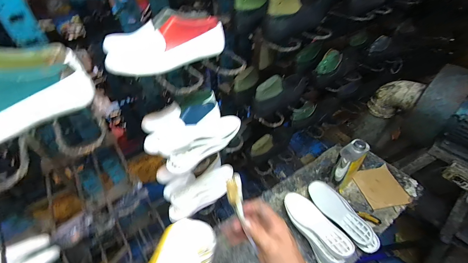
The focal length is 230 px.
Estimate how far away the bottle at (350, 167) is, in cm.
83.5
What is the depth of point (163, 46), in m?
0.468
